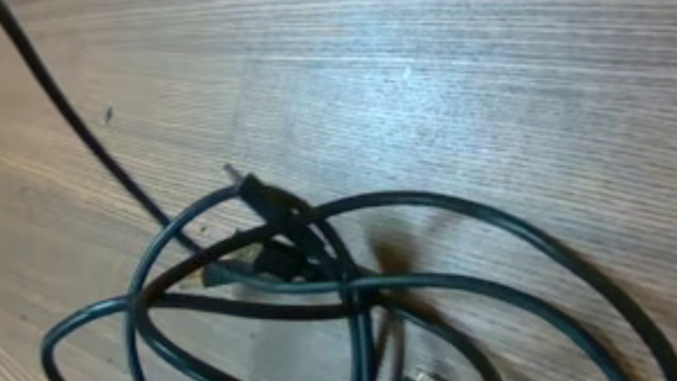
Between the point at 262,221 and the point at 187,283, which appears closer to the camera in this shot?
the point at 262,221

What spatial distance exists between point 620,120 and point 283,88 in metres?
0.16

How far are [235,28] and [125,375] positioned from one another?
20.0 cm

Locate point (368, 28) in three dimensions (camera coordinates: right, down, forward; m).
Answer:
(0.011, -0.070, 0.343)

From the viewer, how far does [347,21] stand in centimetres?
35.0

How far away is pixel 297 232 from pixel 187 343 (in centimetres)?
9.6

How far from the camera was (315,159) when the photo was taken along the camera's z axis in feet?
1.14

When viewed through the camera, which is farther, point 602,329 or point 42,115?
point 42,115

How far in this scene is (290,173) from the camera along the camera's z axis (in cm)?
35.6

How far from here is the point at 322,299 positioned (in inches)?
12.98

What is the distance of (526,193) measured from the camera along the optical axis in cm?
28.6

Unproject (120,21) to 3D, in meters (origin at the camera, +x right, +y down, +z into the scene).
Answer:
(-0.136, -0.105, 0.462)

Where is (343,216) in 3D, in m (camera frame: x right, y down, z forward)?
(0.001, 0.012, 0.333)

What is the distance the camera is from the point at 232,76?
39.0 cm

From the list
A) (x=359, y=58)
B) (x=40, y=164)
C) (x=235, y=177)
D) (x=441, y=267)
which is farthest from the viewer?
(x=40, y=164)

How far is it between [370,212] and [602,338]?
0.350 ft

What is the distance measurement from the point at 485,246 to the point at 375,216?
5.2 cm

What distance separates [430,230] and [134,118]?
0.21 meters

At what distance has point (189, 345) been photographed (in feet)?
1.24

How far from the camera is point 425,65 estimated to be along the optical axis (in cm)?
32.2

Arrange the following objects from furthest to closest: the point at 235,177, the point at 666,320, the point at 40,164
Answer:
1. the point at 40,164
2. the point at 235,177
3. the point at 666,320

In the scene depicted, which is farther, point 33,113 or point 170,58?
point 33,113

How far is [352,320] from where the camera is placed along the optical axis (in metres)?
0.31
